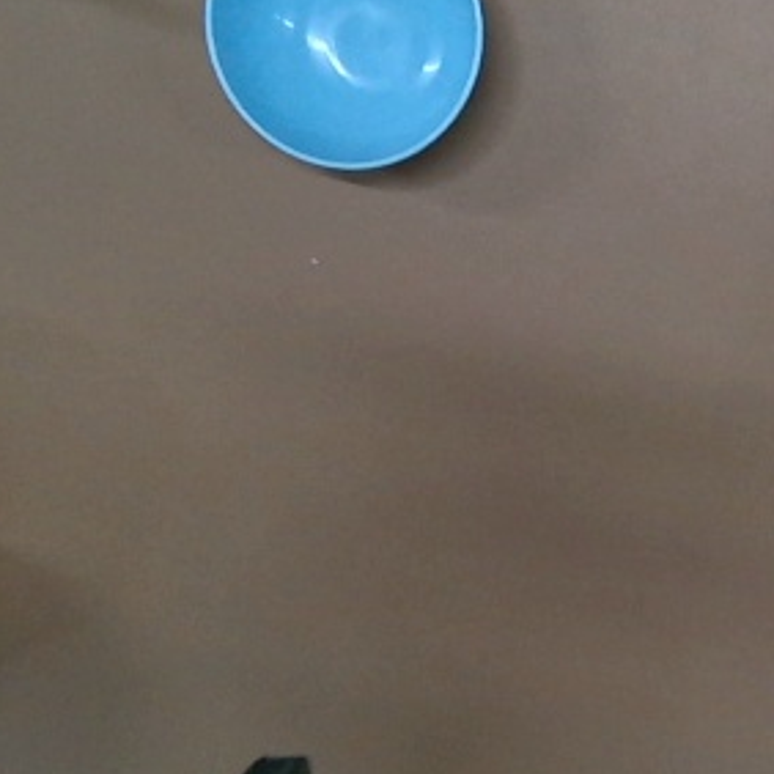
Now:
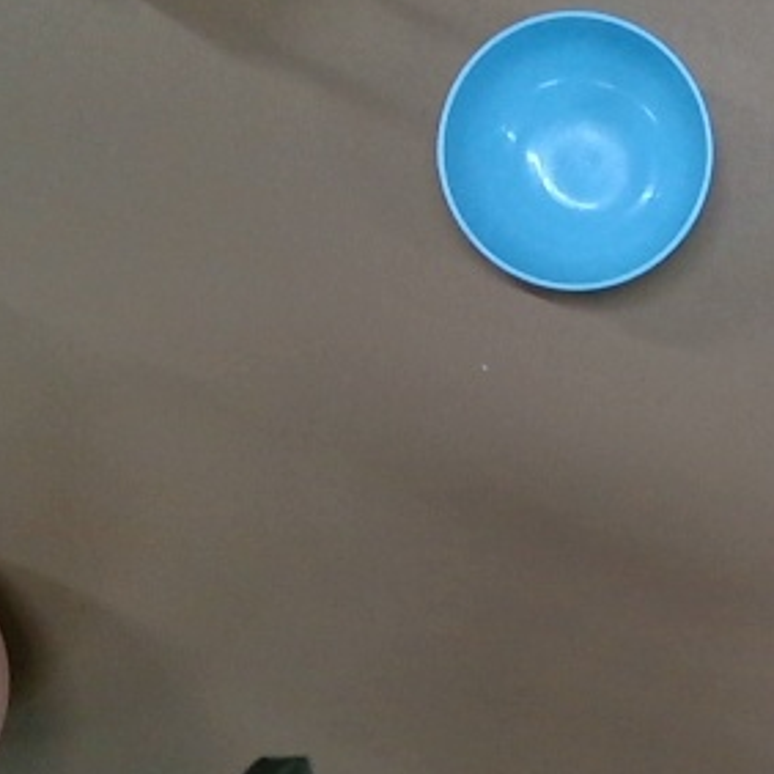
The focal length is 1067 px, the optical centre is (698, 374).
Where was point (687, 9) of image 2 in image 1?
out of view
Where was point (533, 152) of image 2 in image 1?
[315, 37]
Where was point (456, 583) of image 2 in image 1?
[325, 474]
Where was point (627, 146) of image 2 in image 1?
[405, 17]
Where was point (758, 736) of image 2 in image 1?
[639, 579]
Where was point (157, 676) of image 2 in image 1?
[60, 604]
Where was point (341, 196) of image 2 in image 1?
[138, 110]
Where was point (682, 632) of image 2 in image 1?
[549, 491]
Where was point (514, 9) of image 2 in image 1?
out of view
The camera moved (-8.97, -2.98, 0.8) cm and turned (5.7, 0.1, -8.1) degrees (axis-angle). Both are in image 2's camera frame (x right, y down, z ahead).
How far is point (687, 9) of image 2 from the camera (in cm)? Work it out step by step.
In image 1: out of view, so can't triangulate
Depth: about 56.0 cm
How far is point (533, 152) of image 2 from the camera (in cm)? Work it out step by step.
In image 1: (315, 37)
Lens distortion: small
Without the rotation = (315, 37) rotated by (-5.7, -0.1, 8.1) degrees = (366, 101)
Shift in x = 366 - 533 = -167 px
Pixels from centre = 366 - 698 = -332 px
Depth = (focal length * move right - pixels from centre * move ahead) / shift = (1067 * (-8.97) - (-332) * 0.8) / (-167) = (-9570.99 - (-265.6)) / (-167) = -9305.39 / (-167) = 55.7 cm
